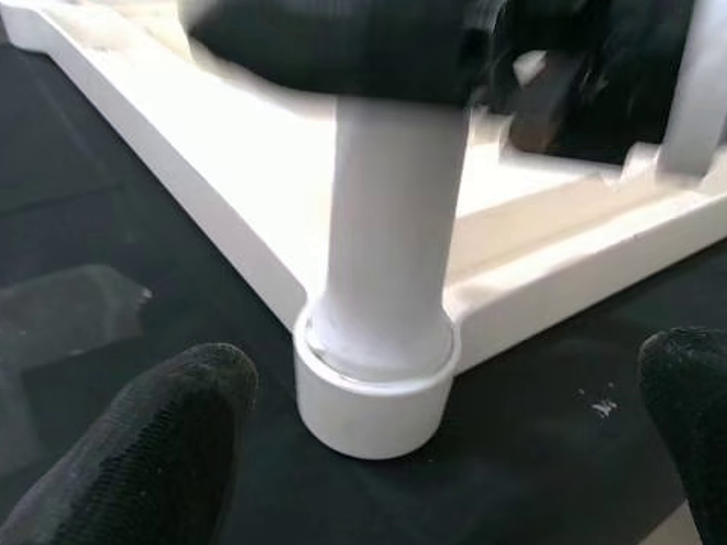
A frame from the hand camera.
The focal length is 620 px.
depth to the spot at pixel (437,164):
16.2cm
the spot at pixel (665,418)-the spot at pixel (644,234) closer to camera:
The spot at pixel (665,418)
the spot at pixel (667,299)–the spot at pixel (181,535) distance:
28.9cm
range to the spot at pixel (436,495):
20.4cm
